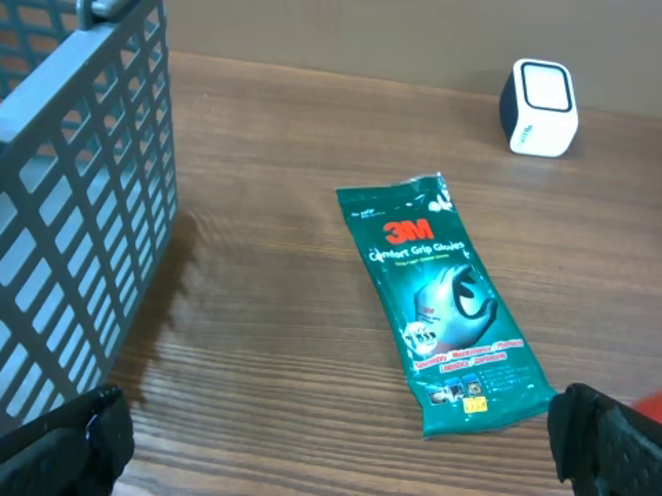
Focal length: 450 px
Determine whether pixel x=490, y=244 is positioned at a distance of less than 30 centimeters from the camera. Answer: no
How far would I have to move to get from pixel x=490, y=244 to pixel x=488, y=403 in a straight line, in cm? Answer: ~20.5 centimeters
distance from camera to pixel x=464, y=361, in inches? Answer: ~15.7 inches
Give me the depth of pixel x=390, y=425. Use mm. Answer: ~379 millimeters
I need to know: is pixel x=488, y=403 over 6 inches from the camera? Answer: yes
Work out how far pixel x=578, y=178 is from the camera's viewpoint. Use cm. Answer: ~61.6 centimeters
